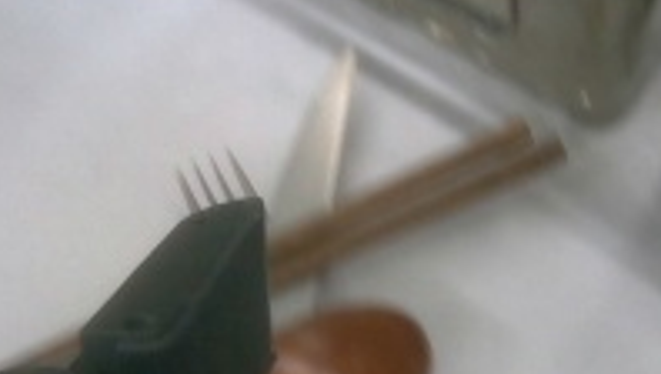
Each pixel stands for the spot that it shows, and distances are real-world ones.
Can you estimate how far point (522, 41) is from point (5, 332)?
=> about 19 cm
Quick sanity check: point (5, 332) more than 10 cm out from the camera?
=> yes
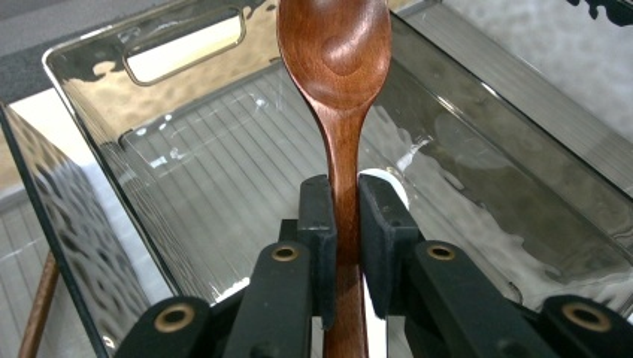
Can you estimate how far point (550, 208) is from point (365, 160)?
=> about 12 cm
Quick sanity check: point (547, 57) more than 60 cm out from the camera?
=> no
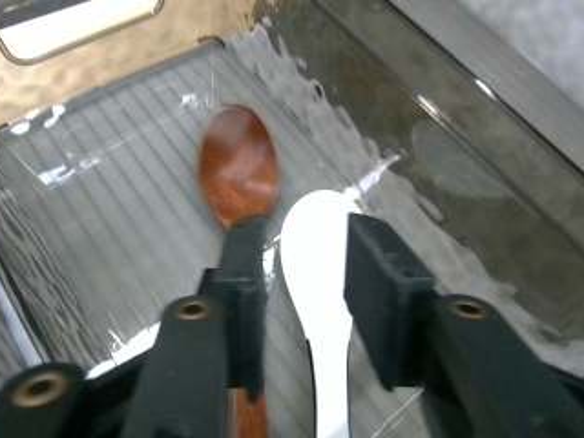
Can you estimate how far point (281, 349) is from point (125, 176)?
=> about 12 cm
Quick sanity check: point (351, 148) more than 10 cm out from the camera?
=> yes
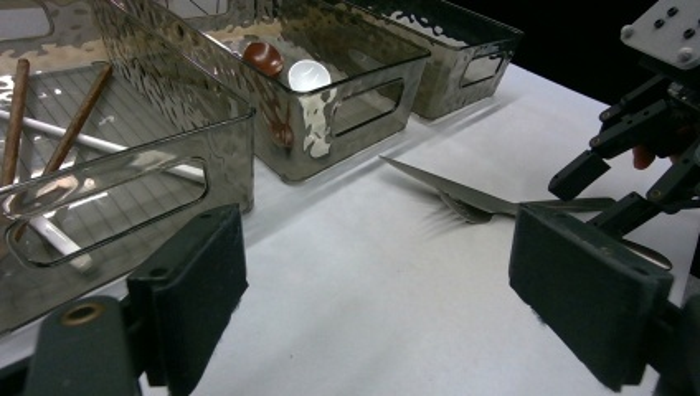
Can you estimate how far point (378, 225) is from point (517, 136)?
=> about 22 cm
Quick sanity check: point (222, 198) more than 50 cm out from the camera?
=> no
